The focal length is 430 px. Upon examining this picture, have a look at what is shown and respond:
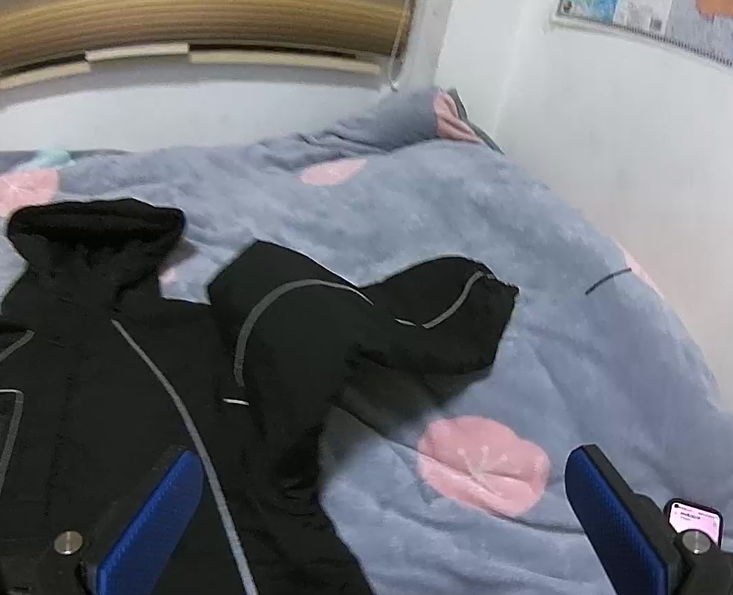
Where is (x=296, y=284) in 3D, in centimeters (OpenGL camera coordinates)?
(-5.4, 1.0, -32.2)

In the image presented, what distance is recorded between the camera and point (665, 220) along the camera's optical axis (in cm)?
53.5

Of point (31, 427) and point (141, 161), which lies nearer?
point (31, 427)

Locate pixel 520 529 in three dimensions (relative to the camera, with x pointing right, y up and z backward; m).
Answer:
(0.130, -0.194, -0.301)

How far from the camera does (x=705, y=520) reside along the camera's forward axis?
10.73 inches

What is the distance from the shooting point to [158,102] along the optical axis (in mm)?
790

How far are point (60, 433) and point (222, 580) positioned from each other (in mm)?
201

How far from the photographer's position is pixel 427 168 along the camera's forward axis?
0.637 meters

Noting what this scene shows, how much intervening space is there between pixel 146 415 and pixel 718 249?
73.6 cm

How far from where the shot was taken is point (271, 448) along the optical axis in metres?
0.259

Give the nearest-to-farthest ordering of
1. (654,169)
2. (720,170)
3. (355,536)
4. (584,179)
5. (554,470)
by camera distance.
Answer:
(355,536) → (554,470) → (720,170) → (654,169) → (584,179)

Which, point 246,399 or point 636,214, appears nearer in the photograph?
point 246,399

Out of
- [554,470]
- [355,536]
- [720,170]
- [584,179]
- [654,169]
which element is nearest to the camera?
[355,536]

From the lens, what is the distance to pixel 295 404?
25.5 cm

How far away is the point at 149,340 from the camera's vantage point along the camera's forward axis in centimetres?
40.1

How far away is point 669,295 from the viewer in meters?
0.542

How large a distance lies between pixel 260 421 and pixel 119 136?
84.6 centimetres

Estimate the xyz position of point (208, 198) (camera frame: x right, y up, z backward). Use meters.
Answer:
(-0.277, 0.177, -0.693)

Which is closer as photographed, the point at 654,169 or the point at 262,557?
the point at 262,557

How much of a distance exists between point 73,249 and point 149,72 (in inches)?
19.42

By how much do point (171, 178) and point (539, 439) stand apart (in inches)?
29.46

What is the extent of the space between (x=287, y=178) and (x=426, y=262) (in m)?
0.398

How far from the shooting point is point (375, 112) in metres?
0.817
